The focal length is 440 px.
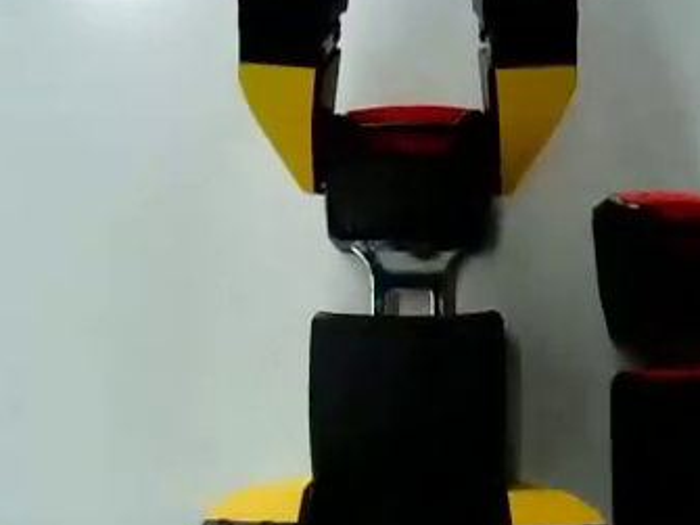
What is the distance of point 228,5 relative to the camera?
7.69 inches

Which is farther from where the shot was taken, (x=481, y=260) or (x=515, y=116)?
(x=481, y=260)

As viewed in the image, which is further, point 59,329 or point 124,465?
point 59,329

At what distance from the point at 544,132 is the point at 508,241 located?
1.70 inches

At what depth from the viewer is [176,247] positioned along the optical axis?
0.16 m

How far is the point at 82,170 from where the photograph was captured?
18.0 centimetres

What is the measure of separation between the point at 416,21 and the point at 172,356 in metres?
0.17

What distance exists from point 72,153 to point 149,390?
0.413 ft

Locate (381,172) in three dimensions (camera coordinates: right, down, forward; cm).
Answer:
(0.9, -2.5, 12.3)

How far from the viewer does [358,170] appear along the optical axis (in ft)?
0.41

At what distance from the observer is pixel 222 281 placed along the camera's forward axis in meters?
0.15

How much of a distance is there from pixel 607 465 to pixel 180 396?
0.471 ft

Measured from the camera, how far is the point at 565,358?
124 mm

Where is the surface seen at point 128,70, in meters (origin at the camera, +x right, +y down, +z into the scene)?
(-0.118, -0.099, 0.195)

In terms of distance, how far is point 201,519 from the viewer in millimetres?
129

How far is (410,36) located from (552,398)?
15.1cm

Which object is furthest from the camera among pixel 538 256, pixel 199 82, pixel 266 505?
pixel 199 82

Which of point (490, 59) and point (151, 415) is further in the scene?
point (151, 415)

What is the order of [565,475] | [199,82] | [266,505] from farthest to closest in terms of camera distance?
[199,82]
[565,475]
[266,505]

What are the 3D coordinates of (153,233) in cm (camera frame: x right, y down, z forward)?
(-7.7, -1.2, 16.2)

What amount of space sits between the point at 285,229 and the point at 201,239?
0.03 metres

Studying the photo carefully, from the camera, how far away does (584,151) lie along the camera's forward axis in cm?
14.2

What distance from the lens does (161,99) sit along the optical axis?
183 millimetres
